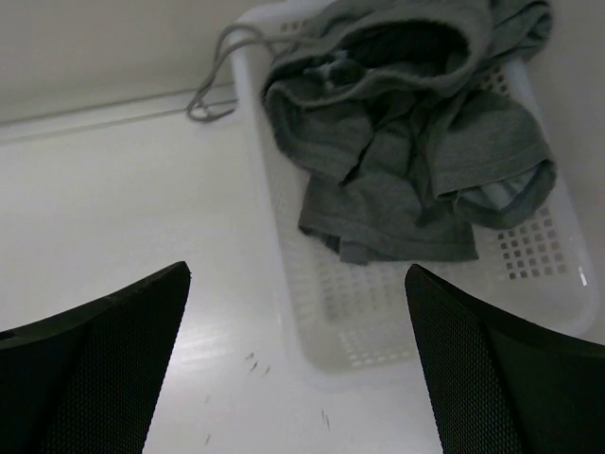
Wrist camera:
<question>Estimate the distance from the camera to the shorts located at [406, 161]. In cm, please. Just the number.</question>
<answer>40.3</answer>
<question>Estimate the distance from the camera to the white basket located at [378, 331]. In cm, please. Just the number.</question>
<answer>39.7</answer>
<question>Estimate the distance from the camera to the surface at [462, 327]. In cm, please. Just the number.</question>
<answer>9.4</answer>
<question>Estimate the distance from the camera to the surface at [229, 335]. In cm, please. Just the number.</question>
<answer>39.2</answer>
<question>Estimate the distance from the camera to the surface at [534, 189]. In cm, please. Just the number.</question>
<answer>33.1</answer>
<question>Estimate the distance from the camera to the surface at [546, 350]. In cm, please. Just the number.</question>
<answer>6.7</answer>
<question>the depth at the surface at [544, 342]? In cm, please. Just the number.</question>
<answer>7.4</answer>
